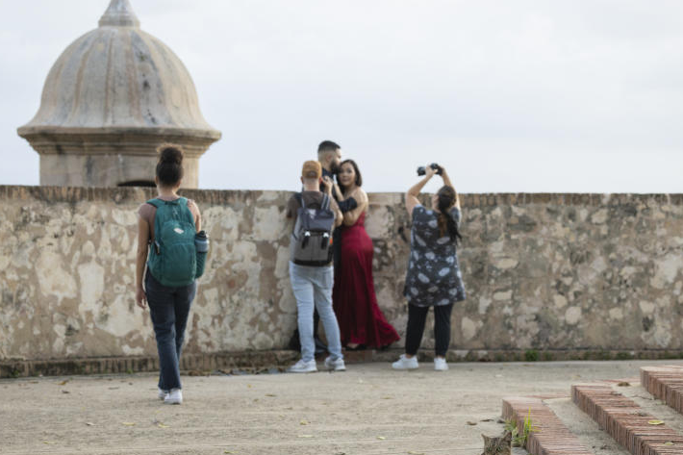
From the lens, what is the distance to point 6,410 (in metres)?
8.04

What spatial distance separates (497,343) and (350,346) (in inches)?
58.4

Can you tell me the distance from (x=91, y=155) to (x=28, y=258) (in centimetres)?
577

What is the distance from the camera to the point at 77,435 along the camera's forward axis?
274 inches

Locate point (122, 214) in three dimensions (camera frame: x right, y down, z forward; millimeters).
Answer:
(-1943, -111, 10448)

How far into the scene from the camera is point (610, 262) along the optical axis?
11613 mm

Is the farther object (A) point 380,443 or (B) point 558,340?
(B) point 558,340

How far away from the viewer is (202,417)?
7654 millimetres

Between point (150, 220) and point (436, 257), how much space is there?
3.16 meters

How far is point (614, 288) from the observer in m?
11.6

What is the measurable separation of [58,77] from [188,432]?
33.5 feet

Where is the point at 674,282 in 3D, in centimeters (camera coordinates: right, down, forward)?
(332, 55, 1171)

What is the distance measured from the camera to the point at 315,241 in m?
10.0

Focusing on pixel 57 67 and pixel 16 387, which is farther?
pixel 57 67

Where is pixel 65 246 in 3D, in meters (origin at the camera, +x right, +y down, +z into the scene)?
(-2.40, 0.17, 10.24)

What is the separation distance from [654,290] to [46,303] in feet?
19.2

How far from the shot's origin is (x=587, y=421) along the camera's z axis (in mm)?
6925

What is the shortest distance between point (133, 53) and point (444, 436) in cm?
1065

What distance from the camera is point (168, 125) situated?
15804 mm

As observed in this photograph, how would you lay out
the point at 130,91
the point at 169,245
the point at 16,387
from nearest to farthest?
the point at 169,245, the point at 16,387, the point at 130,91

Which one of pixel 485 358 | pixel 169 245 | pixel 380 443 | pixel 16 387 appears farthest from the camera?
pixel 485 358

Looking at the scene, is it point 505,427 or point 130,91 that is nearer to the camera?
point 505,427

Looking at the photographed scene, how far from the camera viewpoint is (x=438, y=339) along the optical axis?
10603 millimetres
